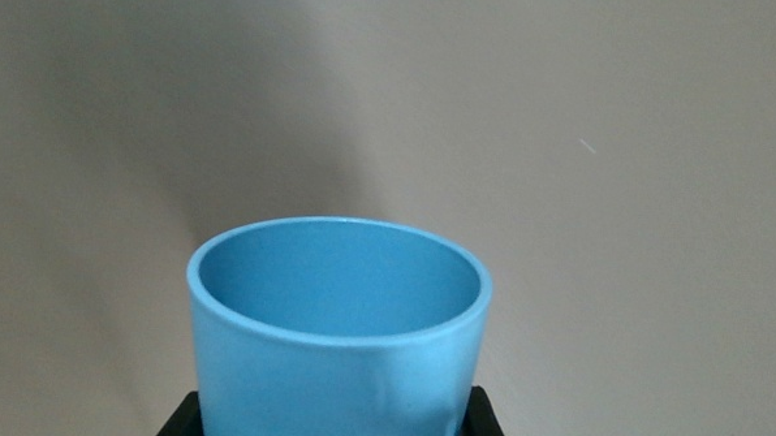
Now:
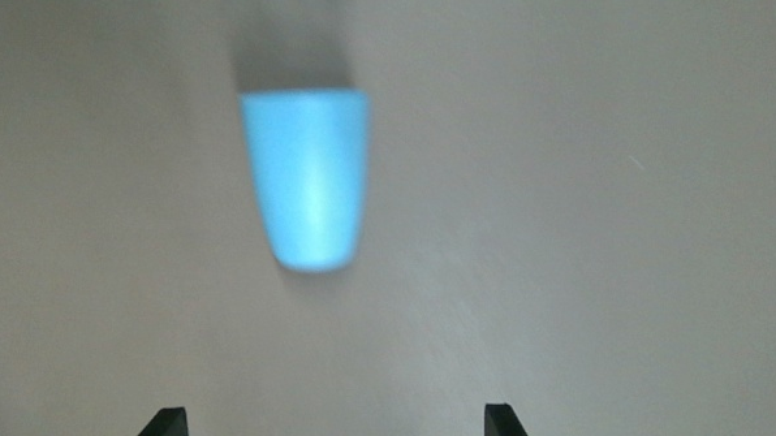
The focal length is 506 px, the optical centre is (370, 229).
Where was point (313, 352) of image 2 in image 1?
out of view
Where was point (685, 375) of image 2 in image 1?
out of view
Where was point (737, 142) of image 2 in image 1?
[707, 103]
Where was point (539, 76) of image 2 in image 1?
[428, 41]
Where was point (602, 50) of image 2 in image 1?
[505, 1]
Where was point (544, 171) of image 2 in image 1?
[455, 166]
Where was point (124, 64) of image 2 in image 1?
out of view
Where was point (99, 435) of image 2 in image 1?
out of view
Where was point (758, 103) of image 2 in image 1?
[722, 49]
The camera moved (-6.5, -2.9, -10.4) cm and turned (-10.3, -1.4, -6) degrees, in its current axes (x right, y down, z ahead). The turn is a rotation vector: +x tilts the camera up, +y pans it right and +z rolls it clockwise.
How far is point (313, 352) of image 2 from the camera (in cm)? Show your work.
Same point in image 1: out of view, so can't triangulate
Depth ≈ 35.8 cm
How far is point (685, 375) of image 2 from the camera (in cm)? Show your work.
Same point in image 1: out of view, so can't triangulate
Depth ≈ 36.7 cm
